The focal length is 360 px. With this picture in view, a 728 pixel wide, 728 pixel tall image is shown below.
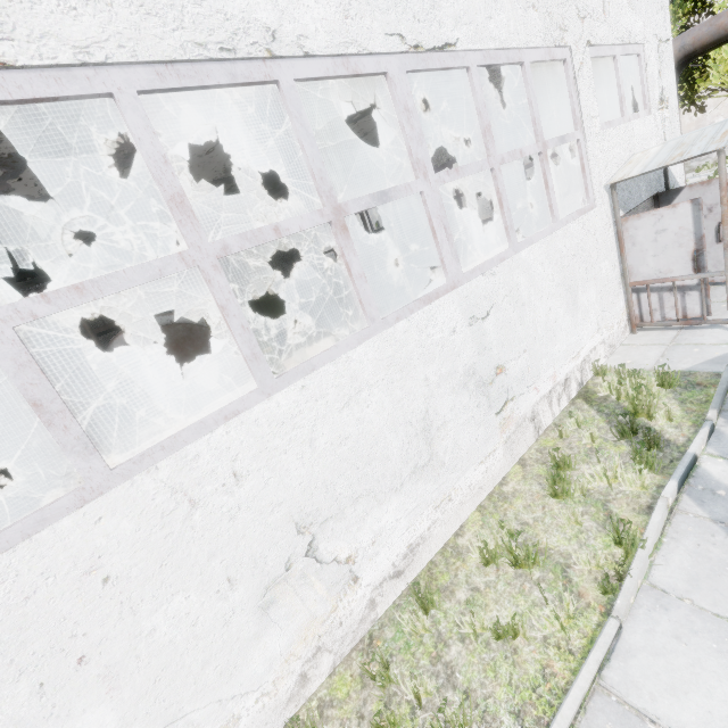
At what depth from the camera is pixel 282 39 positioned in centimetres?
302

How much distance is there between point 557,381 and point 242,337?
16.6 ft

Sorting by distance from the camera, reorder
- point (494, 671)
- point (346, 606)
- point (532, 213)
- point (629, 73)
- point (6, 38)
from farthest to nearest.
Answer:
point (532, 213)
point (629, 73)
point (346, 606)
point (494, 671)
point (6, 38)

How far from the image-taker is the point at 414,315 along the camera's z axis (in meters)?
4.00

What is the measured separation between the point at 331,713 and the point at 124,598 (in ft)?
6.95

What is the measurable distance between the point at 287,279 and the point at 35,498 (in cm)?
1552

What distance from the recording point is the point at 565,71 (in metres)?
5.82

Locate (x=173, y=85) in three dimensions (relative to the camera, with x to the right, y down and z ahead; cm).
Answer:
(-136, -199, 261)

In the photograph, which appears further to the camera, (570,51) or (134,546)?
(570,51)

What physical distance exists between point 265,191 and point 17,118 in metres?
10.7

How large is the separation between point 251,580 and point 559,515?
331 centimetres

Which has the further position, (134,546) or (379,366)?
(379,366)

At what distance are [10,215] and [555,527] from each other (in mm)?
12236

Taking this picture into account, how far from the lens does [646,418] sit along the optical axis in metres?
5.10

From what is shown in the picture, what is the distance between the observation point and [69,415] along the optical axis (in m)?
2.33

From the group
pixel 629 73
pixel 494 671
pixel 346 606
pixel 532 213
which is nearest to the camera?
pixel 494 671

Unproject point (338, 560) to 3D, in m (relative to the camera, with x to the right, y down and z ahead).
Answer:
(-0.25, 1.90, 3.53)

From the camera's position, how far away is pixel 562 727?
8.22 ft

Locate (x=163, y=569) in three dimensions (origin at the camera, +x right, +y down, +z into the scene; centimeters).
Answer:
(-146, 149, 264)

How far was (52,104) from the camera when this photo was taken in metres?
2.29

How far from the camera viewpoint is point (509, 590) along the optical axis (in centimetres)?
362

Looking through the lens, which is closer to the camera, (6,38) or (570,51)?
(6,38)

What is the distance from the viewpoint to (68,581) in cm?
233
